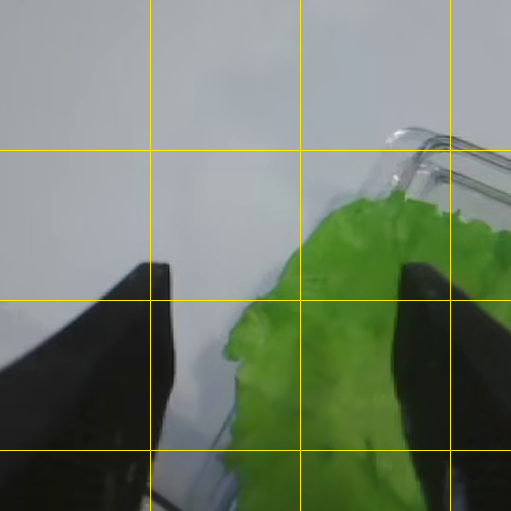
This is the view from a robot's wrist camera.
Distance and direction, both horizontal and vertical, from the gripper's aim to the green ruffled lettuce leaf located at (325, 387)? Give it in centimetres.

Right 1.1 cm, down 5.2 cm

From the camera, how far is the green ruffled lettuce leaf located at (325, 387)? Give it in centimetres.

About 18.2 cm

